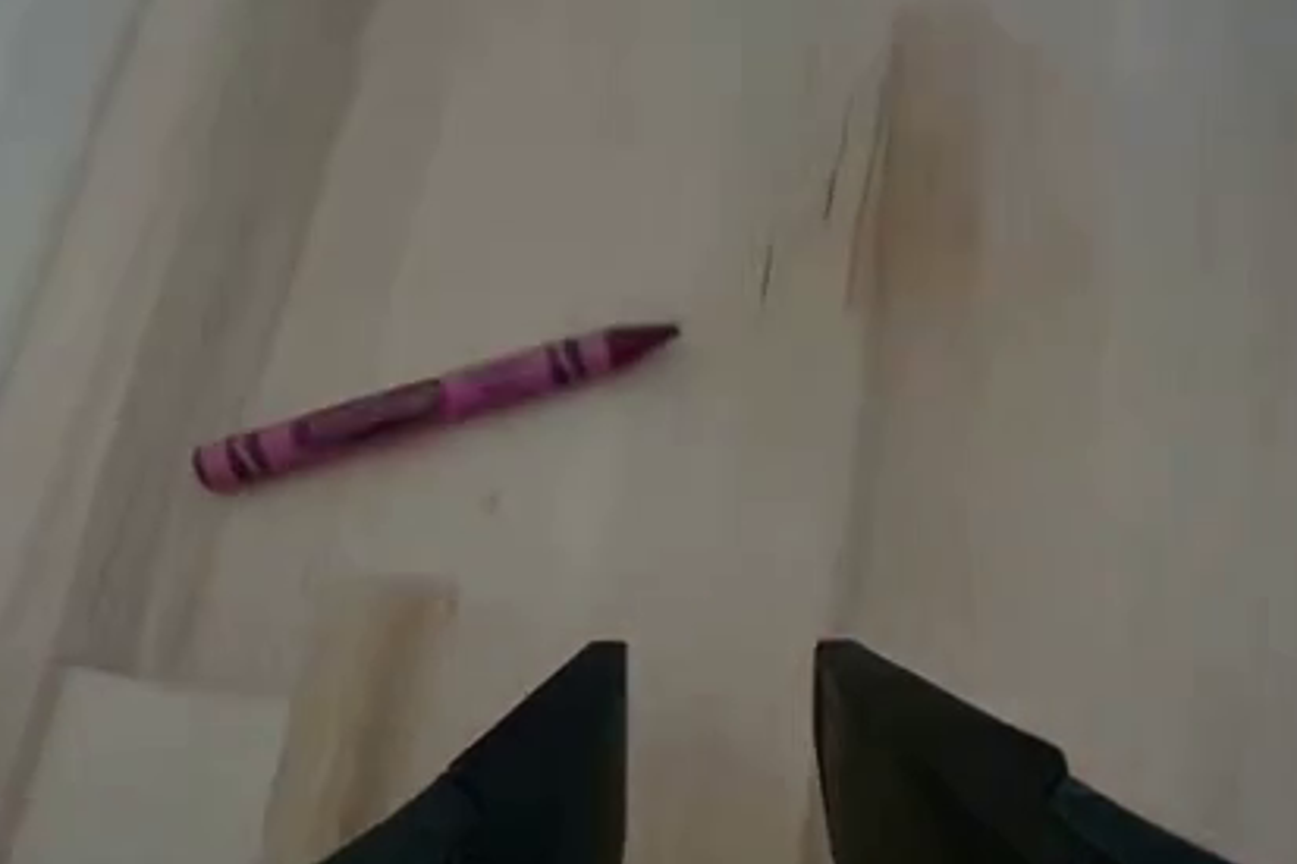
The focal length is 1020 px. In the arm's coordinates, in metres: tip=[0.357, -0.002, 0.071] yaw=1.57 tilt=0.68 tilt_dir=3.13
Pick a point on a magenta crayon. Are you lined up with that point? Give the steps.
Magenta crayon: at (548, 369)
Spot straight below the gripper: (705, 762)
Offset right in the picture ~ -0.029 m
Offset up in the picture ~ 0.072 m
Picture right, in the arm's axes = (cos(yaw), sin(yaw)) = (cos(1.57), sin(1.57)) = (0.001, 1.000)
Picture up, in the arm's axes = (-sin(yaw), cos(yaw)) = (-1.000, 0.001)
Move = offset right * picture right + offset up * picture up = -0.029 * (0.001, 1.000) + 0.072 * (-1.000, 0.001) = (-0.072, -0.029) m
Target = tip + move = (0.357, -0.002) + (-0.072, -0.029) = (0.285, -0.031) m
Length of the move = sqrt((-0.072)**2 + (-0.029)**2) = 0.078 m
Lined up (within 0.02 m)? 0.078 >= 0.02, so no
